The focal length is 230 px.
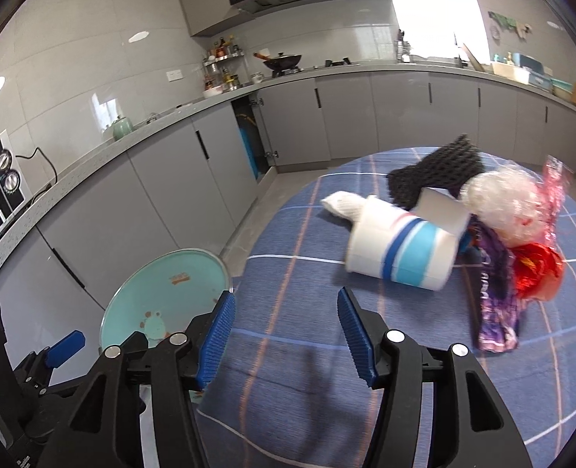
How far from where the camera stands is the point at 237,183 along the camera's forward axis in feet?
4.334

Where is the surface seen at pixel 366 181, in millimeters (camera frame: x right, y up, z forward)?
(121, 80, 337)

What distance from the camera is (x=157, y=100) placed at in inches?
49.80

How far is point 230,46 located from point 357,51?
1.163 meters

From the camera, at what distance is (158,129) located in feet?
2.326

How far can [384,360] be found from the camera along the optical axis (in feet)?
0.227

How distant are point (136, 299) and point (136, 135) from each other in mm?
596

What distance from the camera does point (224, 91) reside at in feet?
5.751

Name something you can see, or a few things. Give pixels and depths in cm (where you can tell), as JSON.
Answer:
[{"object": "tipped paper cup", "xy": [398, 248], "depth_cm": 16.8}, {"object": "blue checked cloth", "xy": [306, 369], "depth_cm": 14.8}, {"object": "red wrapper", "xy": [538, 271]}, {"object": "clear bag", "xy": [506, 203]}, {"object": "purple wrapper", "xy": [496, 301]}, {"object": "bowl", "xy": [166, 286], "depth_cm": 35.9}]

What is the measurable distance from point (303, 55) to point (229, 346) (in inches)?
89.68

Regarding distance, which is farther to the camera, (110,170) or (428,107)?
(428,107)

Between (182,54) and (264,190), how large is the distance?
56.34 inches

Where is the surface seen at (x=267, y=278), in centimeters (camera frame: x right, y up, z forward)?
(-2.0, -4.4, 22.9)

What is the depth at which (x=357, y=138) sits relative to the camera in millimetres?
1588

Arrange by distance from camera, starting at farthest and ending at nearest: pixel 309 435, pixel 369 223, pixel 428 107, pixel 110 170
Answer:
pixel 428 107
pixel 110 170
pixel 369 223
pixel 309 435

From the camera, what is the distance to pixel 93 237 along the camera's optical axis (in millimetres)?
514

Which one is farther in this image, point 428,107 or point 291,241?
point 428,107

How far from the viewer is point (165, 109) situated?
1355mm
